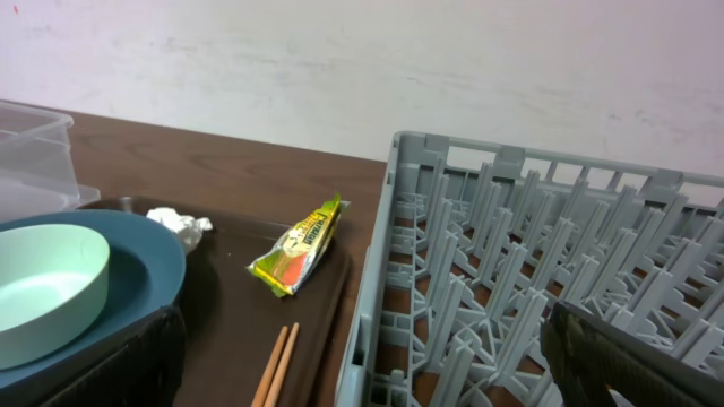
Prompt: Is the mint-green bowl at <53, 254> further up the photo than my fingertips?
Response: Yes

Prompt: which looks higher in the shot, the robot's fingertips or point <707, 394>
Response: The robot's fingertips

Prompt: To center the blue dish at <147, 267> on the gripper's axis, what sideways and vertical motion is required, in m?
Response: Left: 0.184 m, down: 0.111 m

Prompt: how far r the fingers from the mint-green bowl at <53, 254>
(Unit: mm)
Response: ~328 mm

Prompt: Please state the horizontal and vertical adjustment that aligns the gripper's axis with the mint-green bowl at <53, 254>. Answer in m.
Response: Left: 0.255 m, down: 0.095 m

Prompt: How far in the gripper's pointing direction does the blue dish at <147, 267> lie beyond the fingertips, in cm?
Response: ~19.0 cm

